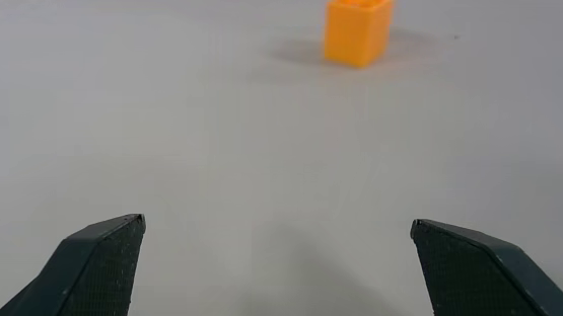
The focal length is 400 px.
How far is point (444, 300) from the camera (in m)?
0.09
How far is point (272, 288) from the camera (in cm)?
12.8
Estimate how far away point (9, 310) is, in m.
0.06
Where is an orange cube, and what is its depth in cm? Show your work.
Location: (358, 27)
Endpoints: (325, 21), (388, 28)
Apparent size = √((388 − 325)² + (28 − 21)²) = 63 px
True size ≈ 4.0 cm
Distance = focal length × true size / apparent size = 400 × 4.0 / 63 = 25.4 cm
